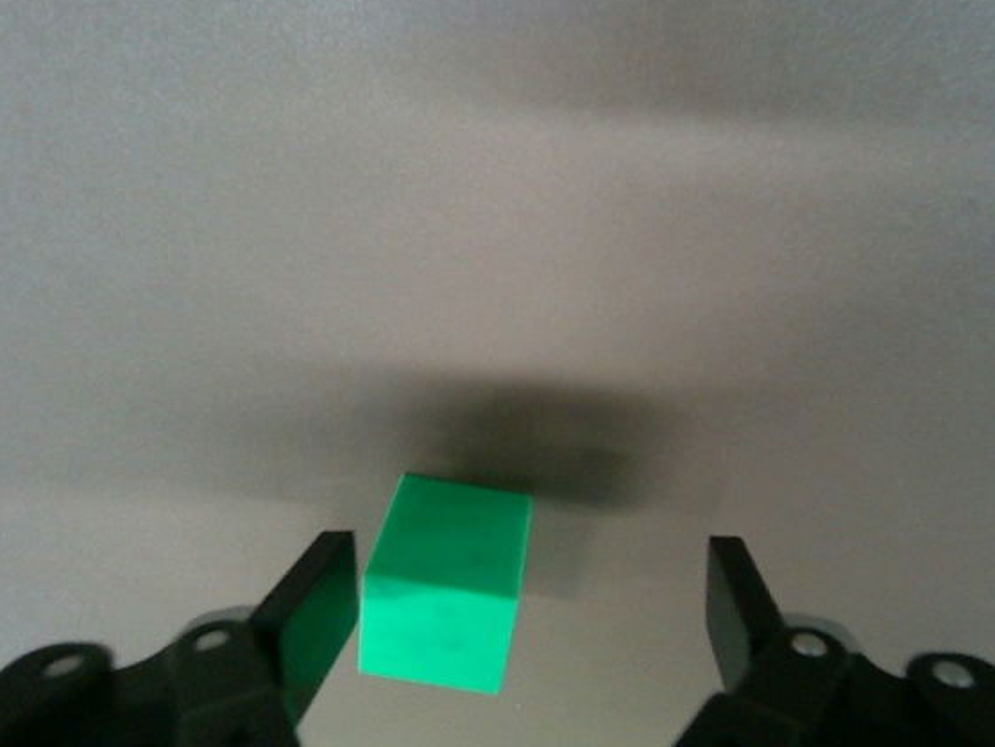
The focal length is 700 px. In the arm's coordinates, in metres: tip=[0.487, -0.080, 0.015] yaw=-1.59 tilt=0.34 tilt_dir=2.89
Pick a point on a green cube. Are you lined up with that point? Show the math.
Green cube: pixel (448, 563)
Spot straight below the gripper: (531, 587)
Gap right in the picture ~ -0.017 m
Gap up in the picture ~ 0.013 m
Picture right, in the arm's axes = (cos(yaw), sin(yaw)) = (cos(-1.59), sin(-1.59)) = (-0.019, -1.000)
Picture up, in the arm's axes = (-sin(yaw), cos(yaw)) = (1.000, -0.019)
Move = gap right * picture right + gap up * picture up = -0.017 * (-0.019, -1.000) + 0.013 * (1.000, -0.019) = (0.013, 0.017) m
New position = tip + move = (0.487, -0.080) + (0.013, 0.017) = (0.500, -0.063) m
Distance to move = sqrt(0.013**2 + 0.017**2) = 0.021 m
Lined up (within 0.02 m)? 0.021 >= 0.02, so no
